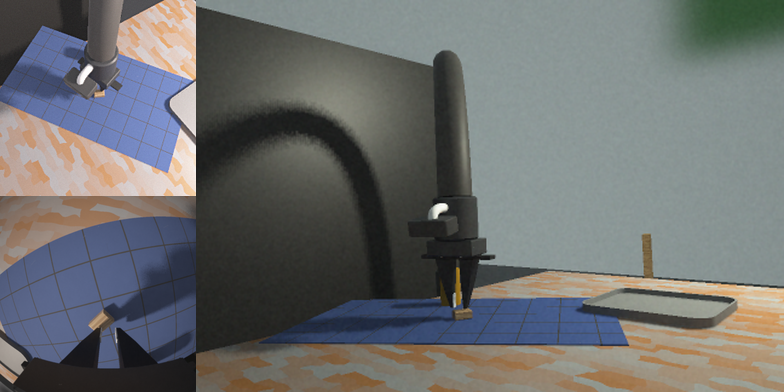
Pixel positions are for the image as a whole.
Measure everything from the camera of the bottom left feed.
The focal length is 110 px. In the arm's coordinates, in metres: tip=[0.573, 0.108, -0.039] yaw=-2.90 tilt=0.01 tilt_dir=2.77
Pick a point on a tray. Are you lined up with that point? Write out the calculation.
Tray: at (7, 349)
Spot straight below the gripper: (108, 325)
Offset right in the picture ≈ -0.253 m
Offset up in the picture ≈ -0.097 m
Picture right, in the arm's axes = (cos(yaw), sin(yaw)) = (cos(-2.90), sin(-2.90)) = (-0.971, -0.239)
Picture up, in the arm's axes = (-sin(yaw), cos(yaw)) = (0.239, -0.971)
Move = offset right × picture right + offset up × picture up = -0.253 × (-0.971, -0.239) + (-0.097) × (0.239, -0.971) = (0.222, 0.155) m
Goal = tip + move = (0.573, 0.108) + (0.222, 0.155) = (0.795, 0.263) m
Length of the move = √(0.222² + 0.155²) = 0.271 m
Lined up (within 0.02 m)? 0.271 ≥ 0.02, so no
